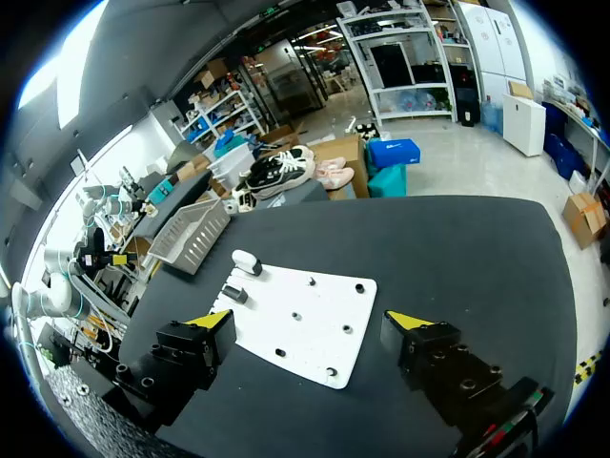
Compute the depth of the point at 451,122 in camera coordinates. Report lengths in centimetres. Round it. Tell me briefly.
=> The point at 451,122 is at a depth of 192 centimetres.
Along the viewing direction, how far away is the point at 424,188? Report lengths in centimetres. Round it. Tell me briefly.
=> From the lens, the point at 424,188 is about 138 centimetres away.
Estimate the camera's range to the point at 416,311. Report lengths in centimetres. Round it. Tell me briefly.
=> The point at 416,311 has a depth from the camera of 22 centimetres.
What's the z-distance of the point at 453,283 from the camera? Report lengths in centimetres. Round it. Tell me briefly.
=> In camera coordinates, the point at 453,283 has a depth of 22 centimetres.
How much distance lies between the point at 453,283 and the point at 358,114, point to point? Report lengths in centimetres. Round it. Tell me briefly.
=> The straight-line distance between the point at 453,283 and the point at 358,114 is 375 centimetres.
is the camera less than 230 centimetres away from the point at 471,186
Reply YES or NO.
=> YES
